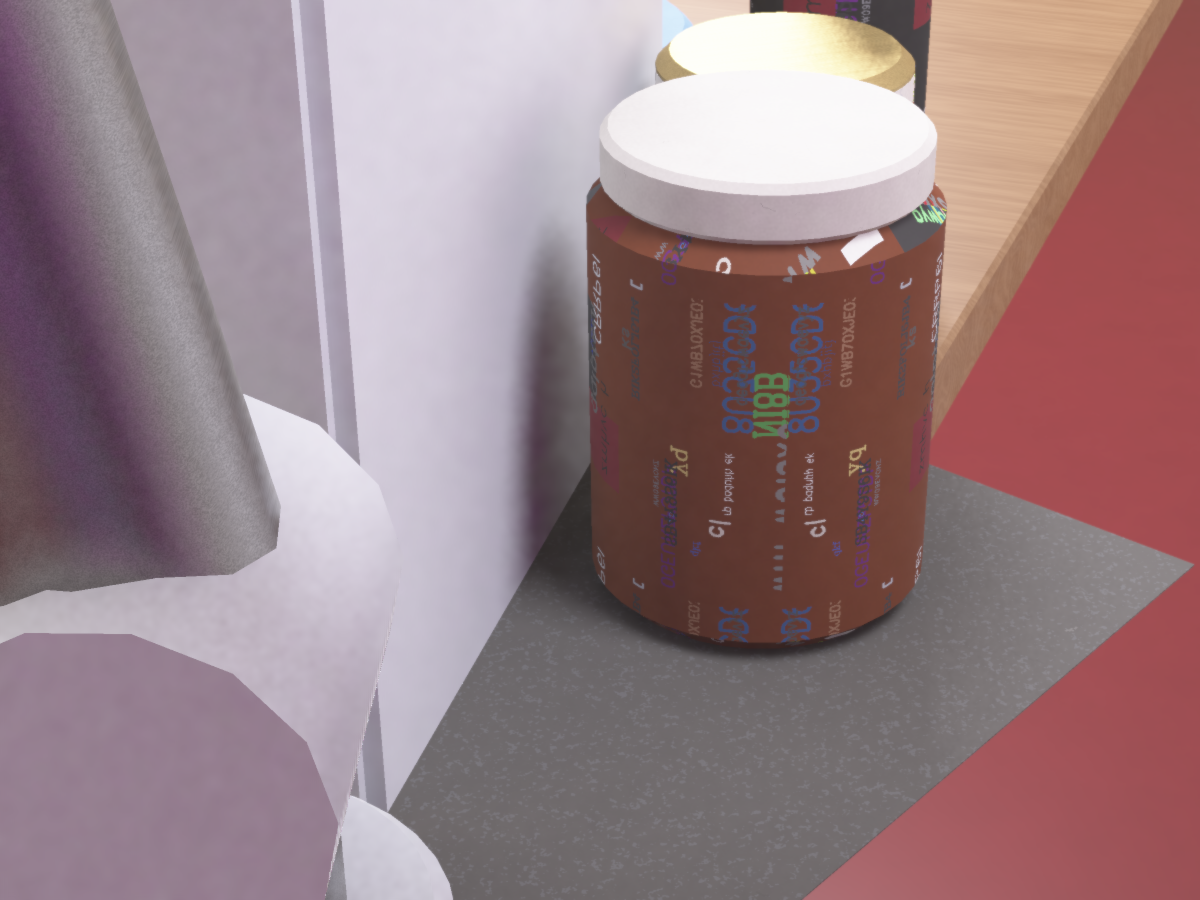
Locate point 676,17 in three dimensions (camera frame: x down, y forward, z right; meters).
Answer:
(-0.177, 0.877, 0.031)

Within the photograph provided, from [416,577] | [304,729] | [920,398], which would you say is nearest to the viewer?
[304,729]

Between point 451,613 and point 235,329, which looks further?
point 451,613

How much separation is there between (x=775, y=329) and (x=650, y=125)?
0.061 metres

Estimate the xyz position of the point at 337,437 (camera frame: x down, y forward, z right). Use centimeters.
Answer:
(-0.3, 44.0, -5.4)

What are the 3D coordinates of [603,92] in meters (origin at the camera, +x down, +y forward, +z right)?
(-0.098, 0.590, 0.001)

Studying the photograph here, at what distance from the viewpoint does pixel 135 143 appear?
0.324 m

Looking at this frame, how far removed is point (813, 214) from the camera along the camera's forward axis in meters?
0.482

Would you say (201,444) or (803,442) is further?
(803,442)

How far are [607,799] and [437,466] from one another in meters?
0.085

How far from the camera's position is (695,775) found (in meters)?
0.497

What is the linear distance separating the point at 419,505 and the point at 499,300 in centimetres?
6.5

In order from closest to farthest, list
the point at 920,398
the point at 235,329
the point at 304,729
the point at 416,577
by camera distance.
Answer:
the point at 304,729 < the point at 235,329 < the point at 416,577 < the point at 920,398

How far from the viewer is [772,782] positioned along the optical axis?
0.494 meters

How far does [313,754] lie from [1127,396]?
2176 mm

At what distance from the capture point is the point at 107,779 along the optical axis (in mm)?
338

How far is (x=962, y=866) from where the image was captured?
1.716 metres

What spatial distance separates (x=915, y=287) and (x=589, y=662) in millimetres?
124

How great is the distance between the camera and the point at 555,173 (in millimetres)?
554

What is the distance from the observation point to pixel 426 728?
0.507 metres

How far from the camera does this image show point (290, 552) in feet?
1.187

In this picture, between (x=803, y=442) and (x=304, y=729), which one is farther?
(x=803, y=442)
